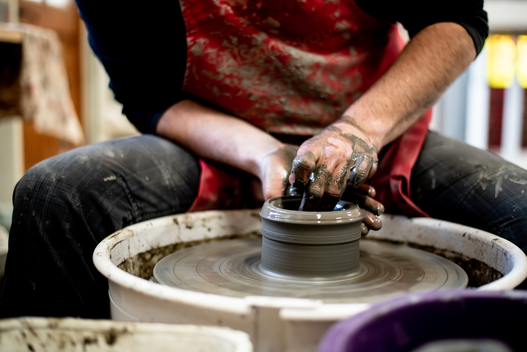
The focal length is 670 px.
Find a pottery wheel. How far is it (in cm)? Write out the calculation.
Location: (352, 287)
Edges: (154, 270), (468, 279)
Apparent span = sqrt((468 - 154)^2 + (279 - 270)^2) = 314 px
Actual span: about 31.7 cm
Distance = focal length * actual span / apparent span = 670 * 31.7 / 314 = 67.6 cm
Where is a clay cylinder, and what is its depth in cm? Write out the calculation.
Location: (309, 239)
Edges: (262, 234), (358, 244)
Apparent span = sqrt((358 - 262)^2 + (244 - 234)^2) = 97 px
Actual span: about 9.4 cm
Distance = focal length * actual span / apparent span = 670 * 9.4 / 97 = 64.9 cm
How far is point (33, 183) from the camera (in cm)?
71.0
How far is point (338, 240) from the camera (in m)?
0.649
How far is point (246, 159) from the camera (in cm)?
81.5
